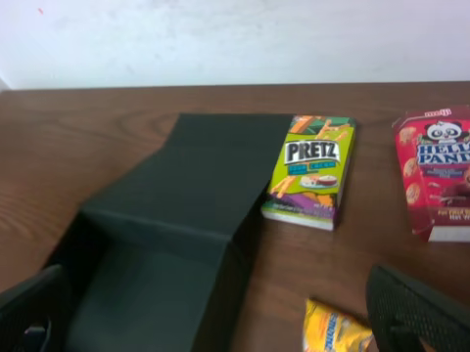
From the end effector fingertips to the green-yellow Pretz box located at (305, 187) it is 10.9 inches.
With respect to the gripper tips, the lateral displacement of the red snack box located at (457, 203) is 8.4 inches to the right.
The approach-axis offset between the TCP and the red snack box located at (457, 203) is 6.7 inches.
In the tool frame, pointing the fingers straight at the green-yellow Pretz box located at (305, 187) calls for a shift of 4.0 inches to the right and 3.4 inches down.
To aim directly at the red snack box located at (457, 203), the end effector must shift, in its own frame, down.
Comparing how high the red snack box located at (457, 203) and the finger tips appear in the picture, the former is higher.
